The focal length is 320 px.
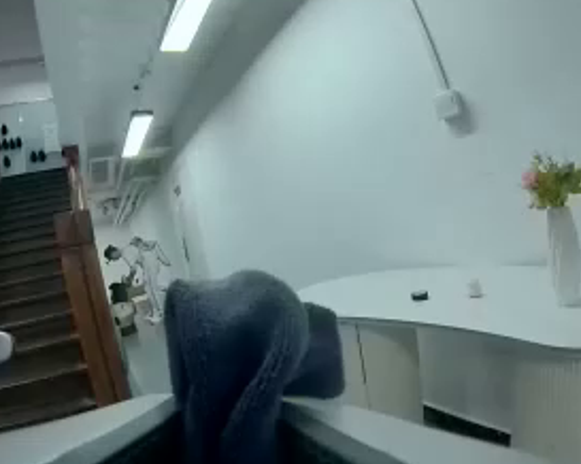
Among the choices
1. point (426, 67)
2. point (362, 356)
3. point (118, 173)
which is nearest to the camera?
point (362, 356)

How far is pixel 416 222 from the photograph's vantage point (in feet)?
4.491

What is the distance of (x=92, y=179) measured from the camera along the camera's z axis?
380.9 centimetres

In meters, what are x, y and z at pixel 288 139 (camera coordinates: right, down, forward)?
(-0.003, -0.575, 1.985)

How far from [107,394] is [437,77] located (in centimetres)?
189.0

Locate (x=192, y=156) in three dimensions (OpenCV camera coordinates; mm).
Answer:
(-1057, -844, 3388)

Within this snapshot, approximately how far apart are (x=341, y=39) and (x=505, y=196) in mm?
1027

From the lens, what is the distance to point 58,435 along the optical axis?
0.057m

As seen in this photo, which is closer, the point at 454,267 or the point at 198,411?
the point at 198,411

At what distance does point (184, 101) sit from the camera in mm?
3252

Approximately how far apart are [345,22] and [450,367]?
1.619m

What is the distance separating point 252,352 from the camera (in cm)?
9.2

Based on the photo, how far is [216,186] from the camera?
3.026 meters

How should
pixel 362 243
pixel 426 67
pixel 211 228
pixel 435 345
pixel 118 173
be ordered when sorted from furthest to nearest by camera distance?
pixel 118 173, pixel 211 228, pixel 362 243, pixel 435 345, pixel 426 67

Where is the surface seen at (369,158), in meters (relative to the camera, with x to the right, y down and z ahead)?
(0.371, -0.339, 1.510)

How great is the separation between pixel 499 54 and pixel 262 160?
1.592m

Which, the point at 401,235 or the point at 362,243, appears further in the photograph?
the point at 362,243

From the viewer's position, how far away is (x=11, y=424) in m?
1.133

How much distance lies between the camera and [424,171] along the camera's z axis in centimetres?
129.2

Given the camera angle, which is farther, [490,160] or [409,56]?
[409,56]

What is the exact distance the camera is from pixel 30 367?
5.005 feet

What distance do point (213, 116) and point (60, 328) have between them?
7.163 feet

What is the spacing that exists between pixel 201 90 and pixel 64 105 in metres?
1.287
